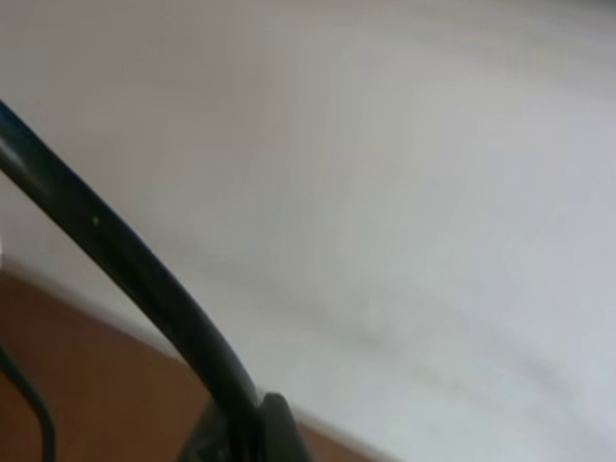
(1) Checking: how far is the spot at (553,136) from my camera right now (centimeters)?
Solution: 30.1 centimetres
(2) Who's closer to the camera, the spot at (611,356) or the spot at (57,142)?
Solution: the spot at (611,356)
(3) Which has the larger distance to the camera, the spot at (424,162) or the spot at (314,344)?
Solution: the spot at (314,344)
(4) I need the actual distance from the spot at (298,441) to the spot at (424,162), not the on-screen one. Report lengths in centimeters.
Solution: 27.8 centimetres
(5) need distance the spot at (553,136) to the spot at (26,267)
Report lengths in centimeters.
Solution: 51.0 centimetres
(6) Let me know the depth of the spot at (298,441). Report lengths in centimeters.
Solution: 7.4 centimetres
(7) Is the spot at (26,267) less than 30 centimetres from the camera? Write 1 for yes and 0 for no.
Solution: 0
